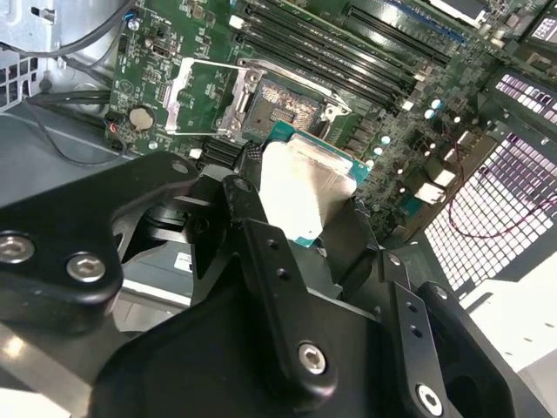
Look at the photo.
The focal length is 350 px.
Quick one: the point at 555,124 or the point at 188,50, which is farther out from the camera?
The point at 188,50
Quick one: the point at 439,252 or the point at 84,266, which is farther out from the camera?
The point at 439,252
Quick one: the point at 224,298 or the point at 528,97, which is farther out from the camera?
The point at 528,97
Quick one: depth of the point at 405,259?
~310 mm
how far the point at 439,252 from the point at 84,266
~297 mm
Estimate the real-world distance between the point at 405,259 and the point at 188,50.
~256 mm
